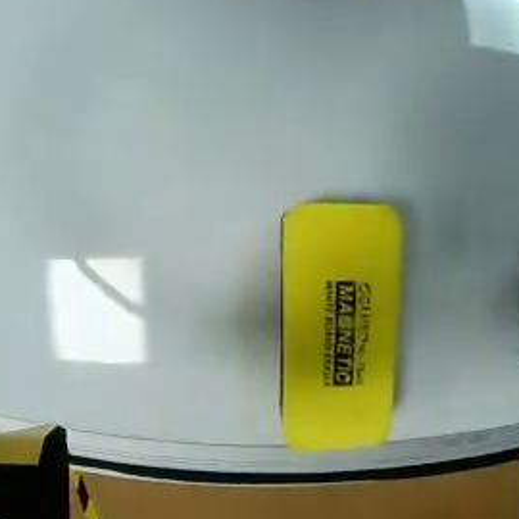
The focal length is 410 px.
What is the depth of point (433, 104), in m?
0.188
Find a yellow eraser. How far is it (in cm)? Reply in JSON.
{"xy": [339, 247], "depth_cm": 16.4}
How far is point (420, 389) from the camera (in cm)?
19.7
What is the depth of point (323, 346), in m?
0.166
